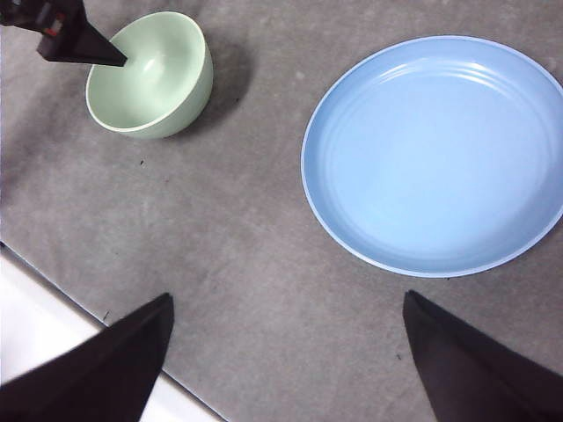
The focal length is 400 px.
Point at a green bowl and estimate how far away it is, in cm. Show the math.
Position in the image: (151, 97)
Opposite edges: (89, 74), (212, 74)
Size in pixels = 212 - 89 = 123 px
Real size ≈ 12.6 cm
Depth = focal length · real size / size in pixels = 400 · 12.6 / 123 = 41.0 cm
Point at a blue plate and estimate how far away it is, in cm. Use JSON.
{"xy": [433, 153], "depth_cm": 32.6}
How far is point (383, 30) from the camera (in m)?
0.380
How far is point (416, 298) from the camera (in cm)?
11.4
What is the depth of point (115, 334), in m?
0.094
